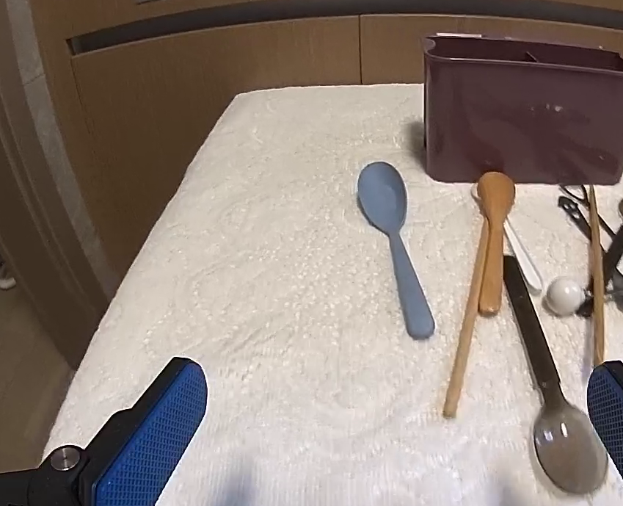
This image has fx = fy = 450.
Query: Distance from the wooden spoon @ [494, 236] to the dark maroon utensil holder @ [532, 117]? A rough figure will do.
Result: I'd say 105 millimeters.
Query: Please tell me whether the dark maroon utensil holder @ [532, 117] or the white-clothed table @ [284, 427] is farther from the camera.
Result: The dark maroon utensil holder, by depth.
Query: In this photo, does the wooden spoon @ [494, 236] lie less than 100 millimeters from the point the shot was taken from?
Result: no
